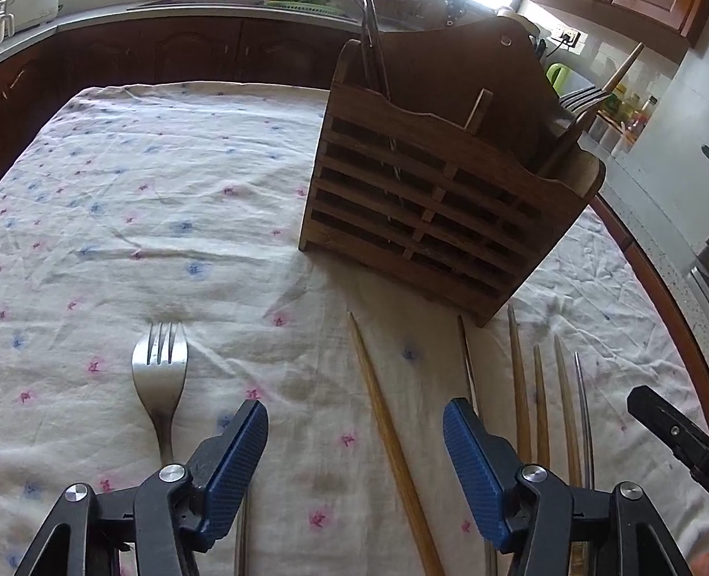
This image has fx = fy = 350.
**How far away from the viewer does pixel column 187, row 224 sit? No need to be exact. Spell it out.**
twenty-two centimetres

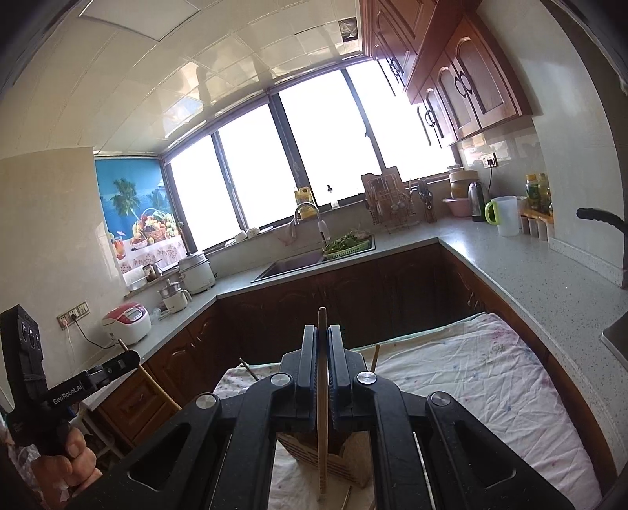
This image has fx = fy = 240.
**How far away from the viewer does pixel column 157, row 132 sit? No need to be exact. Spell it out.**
one hundred fifty-eight centimetres

